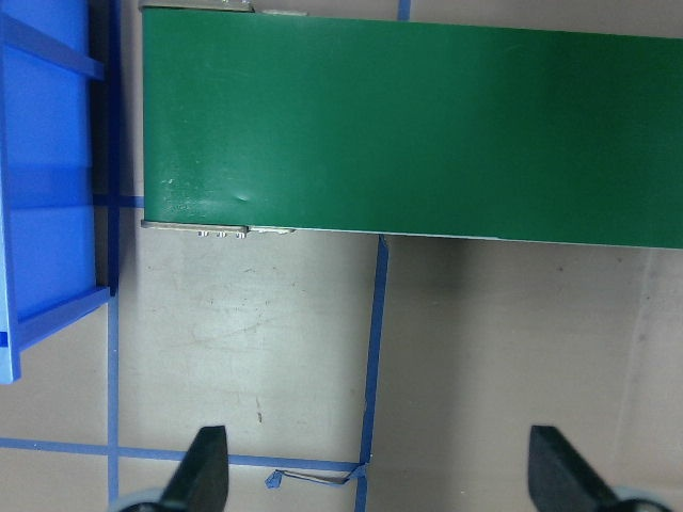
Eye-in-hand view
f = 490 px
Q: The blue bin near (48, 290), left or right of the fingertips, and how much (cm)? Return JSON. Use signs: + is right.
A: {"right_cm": -23.3}
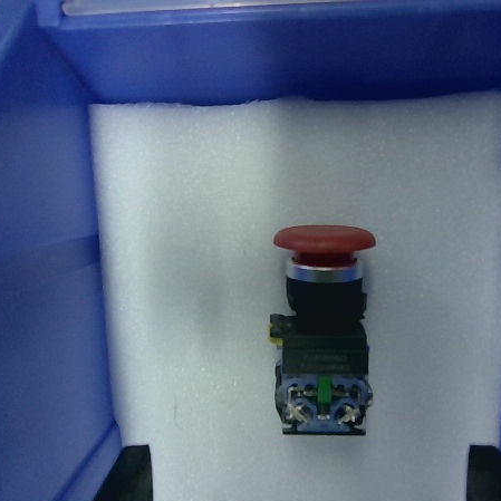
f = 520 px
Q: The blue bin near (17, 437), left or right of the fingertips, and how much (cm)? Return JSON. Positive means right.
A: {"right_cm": -8.9}
